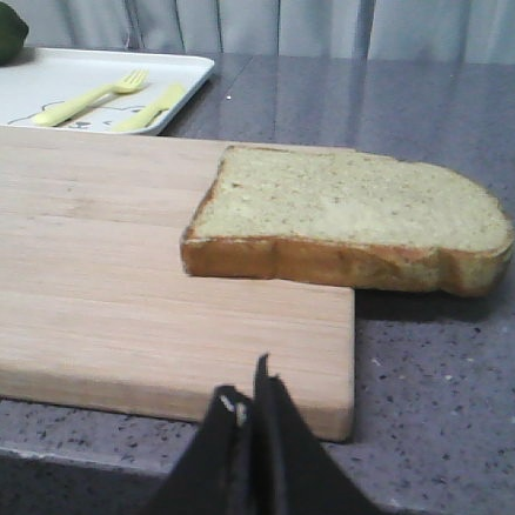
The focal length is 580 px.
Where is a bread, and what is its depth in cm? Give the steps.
Position in the image: (348, 218)
Opposite edges: (198, 206), (512, 231)
Size in the image = √((512 - 198)² + (231 - 206)²) = 315 px
Real size ≈ 14.0 cm
Distance = focal length × real size / size in the image = 580 × 14.0 / 315 = 25.8 cm
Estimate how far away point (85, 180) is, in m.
0.336
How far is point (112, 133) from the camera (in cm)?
40.8
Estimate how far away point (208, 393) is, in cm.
19.1
